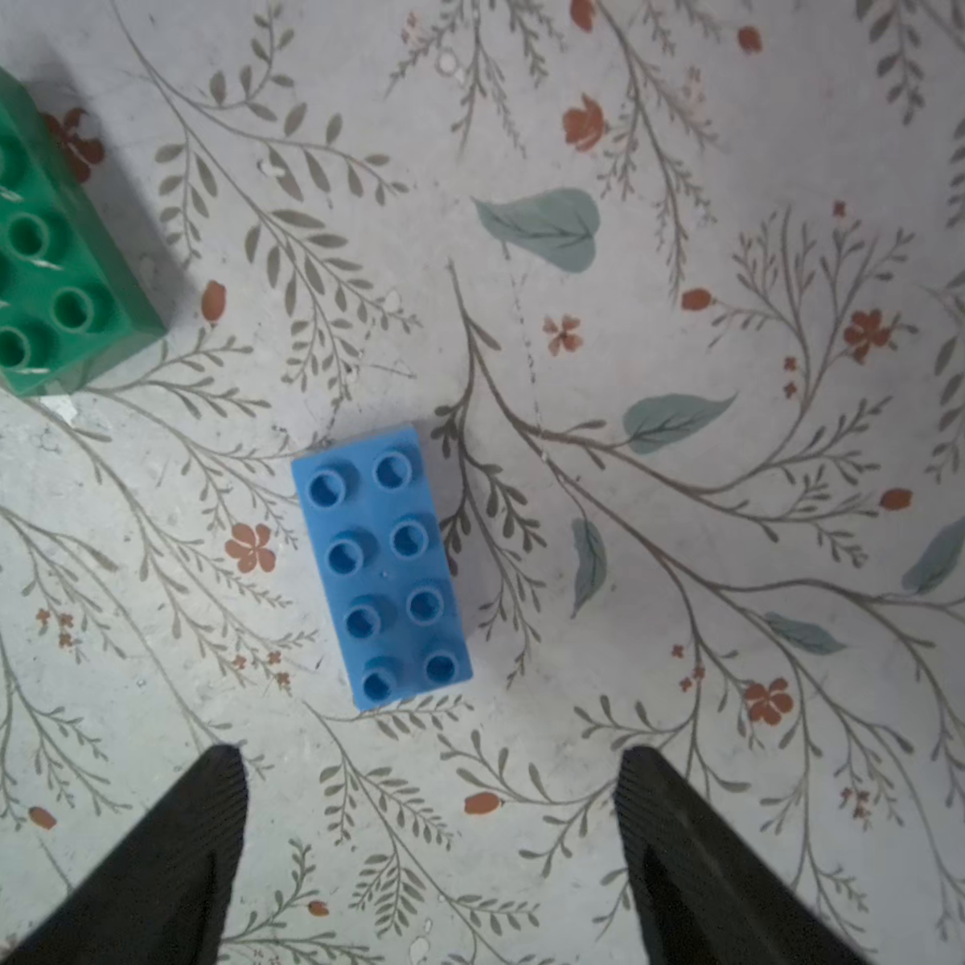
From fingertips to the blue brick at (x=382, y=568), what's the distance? 2.0 inches
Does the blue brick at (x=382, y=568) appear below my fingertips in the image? no
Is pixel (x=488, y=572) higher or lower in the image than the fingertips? higher
